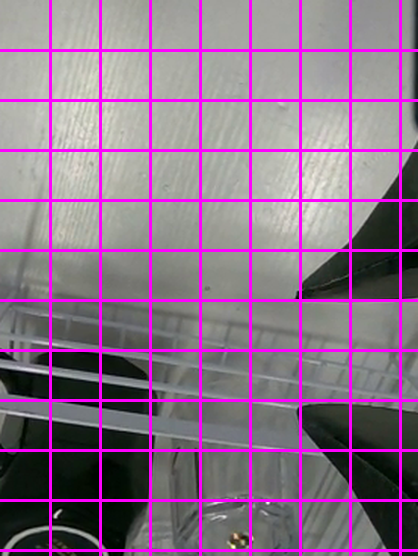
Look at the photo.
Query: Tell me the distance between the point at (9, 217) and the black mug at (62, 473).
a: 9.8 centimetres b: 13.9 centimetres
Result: b
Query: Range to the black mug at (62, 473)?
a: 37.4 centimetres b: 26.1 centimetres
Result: b
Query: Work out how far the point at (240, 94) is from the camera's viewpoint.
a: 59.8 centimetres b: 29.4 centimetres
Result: b
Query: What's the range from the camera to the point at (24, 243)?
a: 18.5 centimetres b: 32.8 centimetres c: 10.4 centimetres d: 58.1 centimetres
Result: b
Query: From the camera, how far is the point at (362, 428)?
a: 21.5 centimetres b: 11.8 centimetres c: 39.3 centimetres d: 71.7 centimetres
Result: b
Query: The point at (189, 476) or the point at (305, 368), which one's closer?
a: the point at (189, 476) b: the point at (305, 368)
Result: a
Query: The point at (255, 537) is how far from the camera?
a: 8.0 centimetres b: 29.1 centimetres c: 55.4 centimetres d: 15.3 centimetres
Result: b
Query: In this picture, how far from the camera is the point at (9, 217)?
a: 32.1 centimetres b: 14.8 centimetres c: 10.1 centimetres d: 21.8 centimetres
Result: a
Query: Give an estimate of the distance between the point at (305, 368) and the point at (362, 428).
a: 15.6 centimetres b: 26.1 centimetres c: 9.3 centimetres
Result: b
